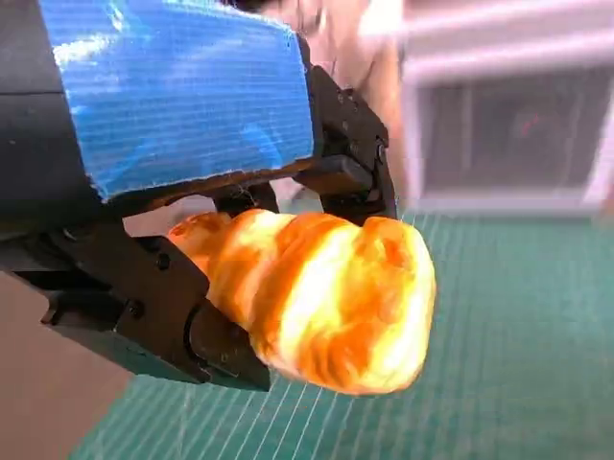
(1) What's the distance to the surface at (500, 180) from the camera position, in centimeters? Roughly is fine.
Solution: approx. 130 cm
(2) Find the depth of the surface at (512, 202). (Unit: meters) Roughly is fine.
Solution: approx. 1.33 m
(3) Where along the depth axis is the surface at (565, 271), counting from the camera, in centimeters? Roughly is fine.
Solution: approx. 24 cm
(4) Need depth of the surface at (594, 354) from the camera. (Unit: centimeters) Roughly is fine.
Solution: approx. 20 cm
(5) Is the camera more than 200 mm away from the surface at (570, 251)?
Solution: yes
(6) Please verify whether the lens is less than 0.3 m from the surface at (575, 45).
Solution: no
